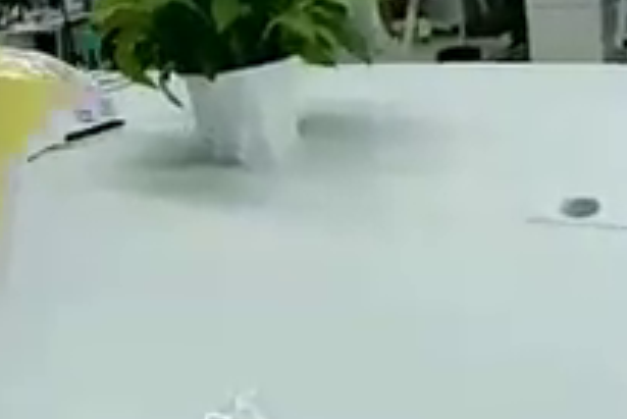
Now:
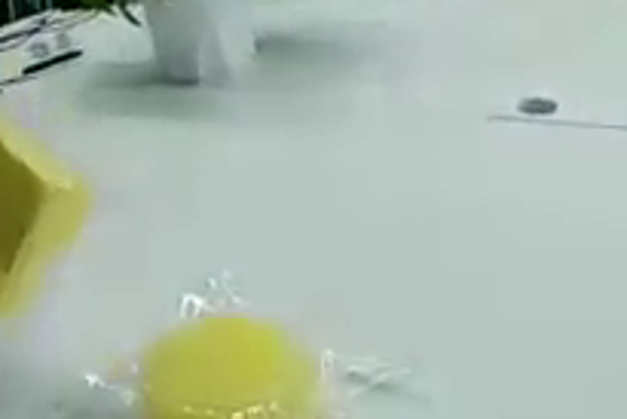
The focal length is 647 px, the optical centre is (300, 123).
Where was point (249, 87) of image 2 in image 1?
[290, 172]
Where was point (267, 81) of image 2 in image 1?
[309, 165]
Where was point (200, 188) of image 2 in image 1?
[233, 286]
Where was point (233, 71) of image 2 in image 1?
[275, 155]
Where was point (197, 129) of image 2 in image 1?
[234, 218]
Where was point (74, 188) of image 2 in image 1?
moved
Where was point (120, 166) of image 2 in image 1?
[155, 255]
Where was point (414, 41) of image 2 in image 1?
[458, 125]
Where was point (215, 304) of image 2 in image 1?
out of view
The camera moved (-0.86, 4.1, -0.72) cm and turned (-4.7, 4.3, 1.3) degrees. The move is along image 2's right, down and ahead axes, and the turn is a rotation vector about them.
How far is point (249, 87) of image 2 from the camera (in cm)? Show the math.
In image 1: (290, 172)
Lens distortion: small
Without the rotation = (290, 172) rotated by (4.7, -4.3, -1.3) degrees = (242, 120)
Parallax in y = 120 - 87 = 33 px
Pixels from centre = 120 - 123 = -3 px
Depth = (focal length × move down - pixels from centre × move ahead) / parallax = (647 × 4.1 - (-3) × (-0.72)) / 33 = (2652.7 - 2.16) / 33 = 2650.54 / 33 = 80.3 cm
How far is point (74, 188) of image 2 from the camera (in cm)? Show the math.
In image 1: it moved, so can't triangulate
Estimated depth ≈ 29.5 cm
